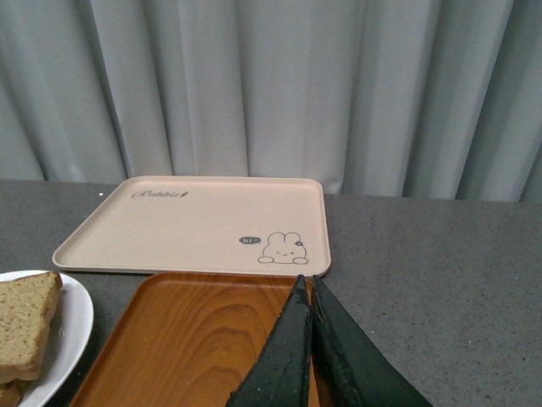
What depth does the camera see point (59, 196) at in m? -> 0.626
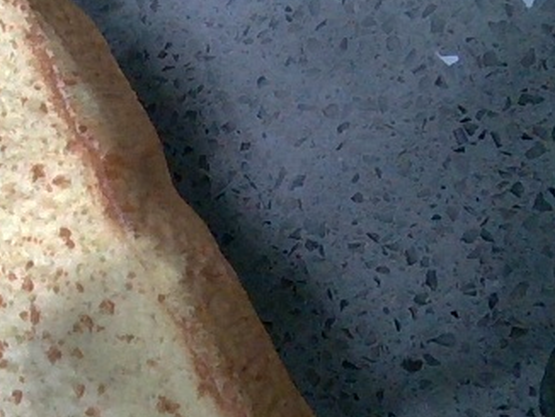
What depth does the camera see point (511, 240) at in m? -> 0.117
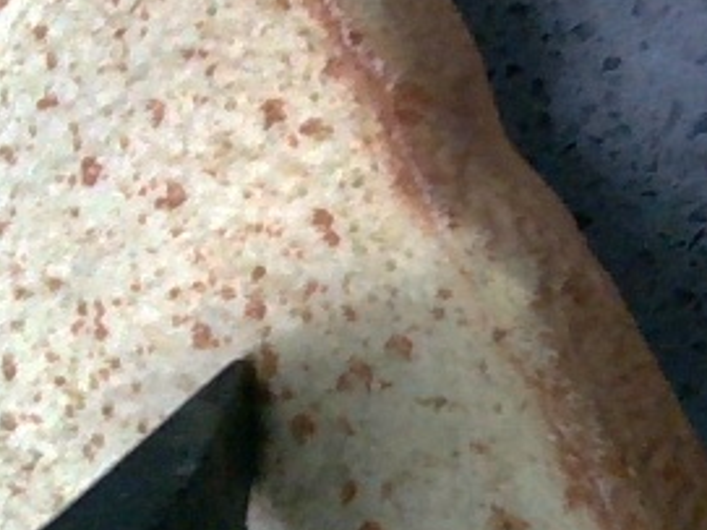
What depth does the camera see point (616, 515) at in m? -> 0.078
